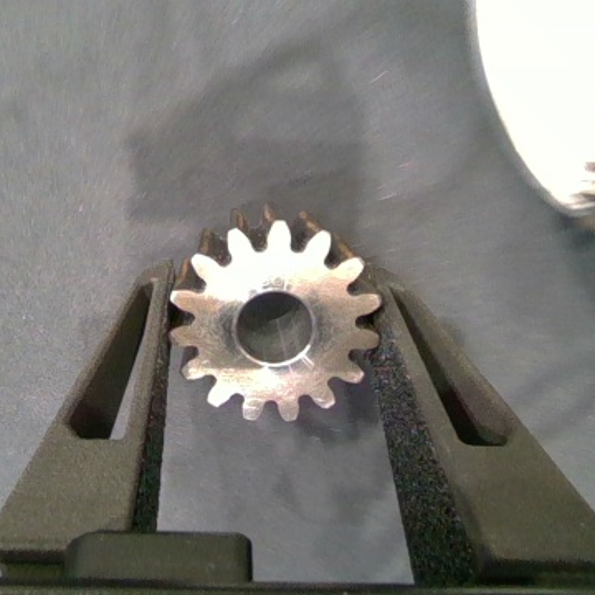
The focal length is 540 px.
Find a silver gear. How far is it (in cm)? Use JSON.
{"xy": [275, 333], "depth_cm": 11.6}
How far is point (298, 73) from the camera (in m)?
0.140
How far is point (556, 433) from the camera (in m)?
0.167
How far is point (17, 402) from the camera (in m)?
0.164
